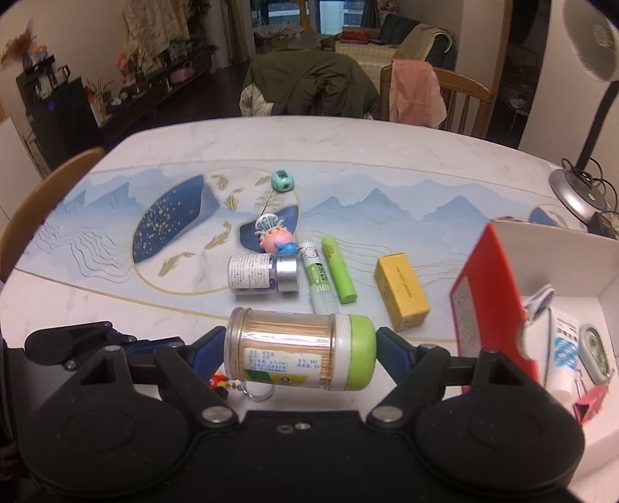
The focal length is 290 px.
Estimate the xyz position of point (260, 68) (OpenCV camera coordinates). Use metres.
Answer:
(-0.186, -0.825, 1.008)

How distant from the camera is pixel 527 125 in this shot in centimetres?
79.1

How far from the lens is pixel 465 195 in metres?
0.390

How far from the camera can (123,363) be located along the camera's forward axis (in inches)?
2.84

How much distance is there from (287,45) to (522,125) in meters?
2.824

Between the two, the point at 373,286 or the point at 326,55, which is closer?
the point at 373,286

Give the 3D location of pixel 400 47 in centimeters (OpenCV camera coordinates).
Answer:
(82.7, -184.9, 185.2)

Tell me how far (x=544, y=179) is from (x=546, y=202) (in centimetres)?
9.8

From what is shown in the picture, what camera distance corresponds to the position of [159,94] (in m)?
2.607

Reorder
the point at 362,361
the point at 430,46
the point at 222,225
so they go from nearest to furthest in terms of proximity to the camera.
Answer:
the point at 362,361 → the point at 222,225 → the point at 430,46

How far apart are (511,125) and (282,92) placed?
2.711 m

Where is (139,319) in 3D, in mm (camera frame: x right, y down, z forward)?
(-188, 64, 288)

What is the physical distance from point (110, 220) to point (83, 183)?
0.235 m

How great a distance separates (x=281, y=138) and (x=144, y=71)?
128.48 inches

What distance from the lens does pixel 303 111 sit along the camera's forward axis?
116.1 centimetres

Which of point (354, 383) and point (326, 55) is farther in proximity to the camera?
point (326, 55)

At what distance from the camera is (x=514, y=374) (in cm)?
6.6

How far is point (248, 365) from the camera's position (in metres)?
0.123

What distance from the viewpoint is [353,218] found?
36.5cm

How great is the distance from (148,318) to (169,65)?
12.788ft

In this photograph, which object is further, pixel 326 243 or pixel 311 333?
pixel 326 243

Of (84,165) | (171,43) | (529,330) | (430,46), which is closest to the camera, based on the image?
(529,330)

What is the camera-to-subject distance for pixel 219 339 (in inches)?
4.75
